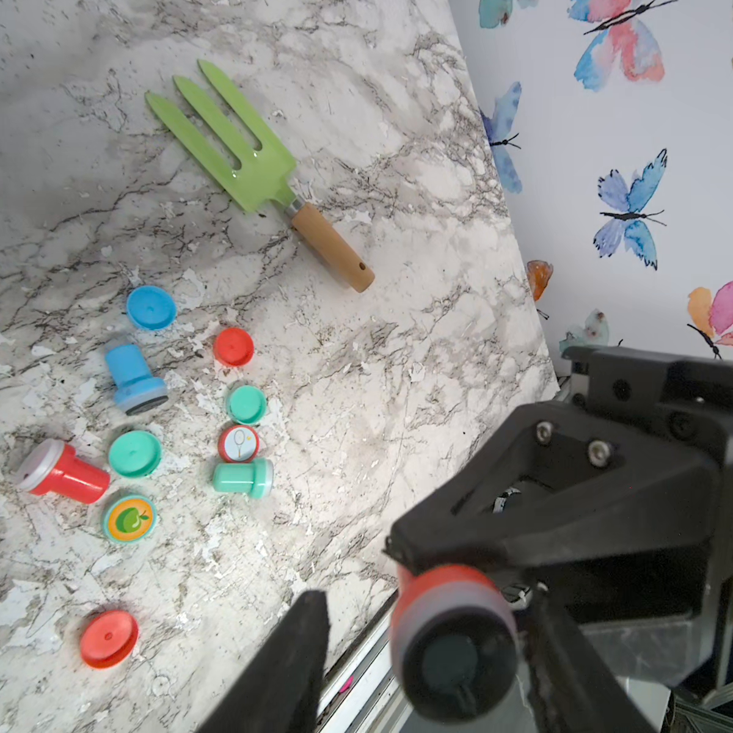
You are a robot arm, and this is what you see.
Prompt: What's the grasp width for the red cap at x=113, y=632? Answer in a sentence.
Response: To grasp the red cap at x=113, y=632, the gripper must open about 0.03m.

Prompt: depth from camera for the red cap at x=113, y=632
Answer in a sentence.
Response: The z-distance from the camera to the red cap at x=113, y=632 is 0.23m.

